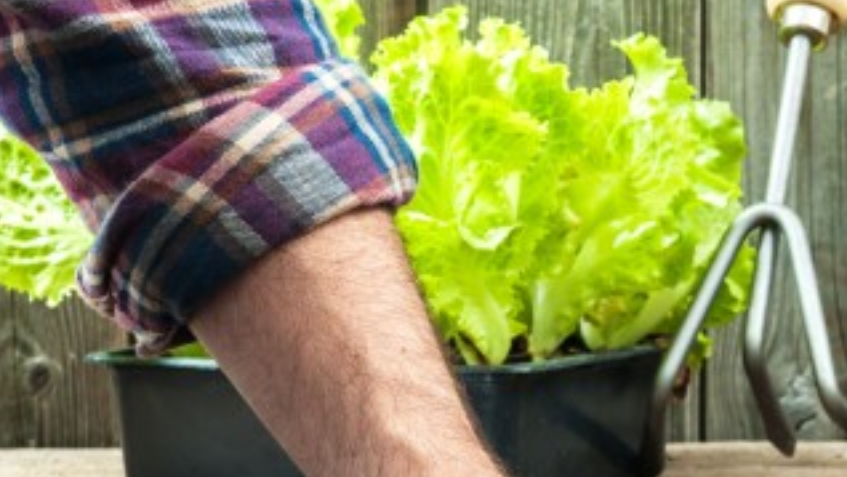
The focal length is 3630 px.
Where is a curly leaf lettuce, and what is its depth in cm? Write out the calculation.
Pixel: (558, 190)
Endpoints: (371, 65), (739, 310)
Apparent size = √((739 − 371)² + (310 − 65)²) = 442 px
Physical size ≈ 20.2 cm
Depth = focal length × physical size / apparent size = 3630 × 20.2 / 442 = 165.9 cm
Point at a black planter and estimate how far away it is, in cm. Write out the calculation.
Pixel: (507, 411)
Endpoints: (123, 433), (661, 422)
Apparent size = √((661 − 123)² + (433 − 422)²) = 538 px
Physical size ≈ 24.1 cm
Depth = focal length × physical size / apparent size = 3630 × 24.1 / 538 = 162.6 cm
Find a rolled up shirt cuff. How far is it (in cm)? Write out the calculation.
Pixel: (243, 195)
Endpoints: (91, 302), (382, 97)
Apparent size = √((382 − 91)² + (302 − 97)²) = 356 px
Physical size ≈ 12.9 cm
Depth = focal length × physical size / apparent size = 3630 × 12.9 / 356 = 131.5 cm
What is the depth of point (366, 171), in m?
1.33
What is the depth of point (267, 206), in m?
1.31
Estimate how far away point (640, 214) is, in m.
1.68
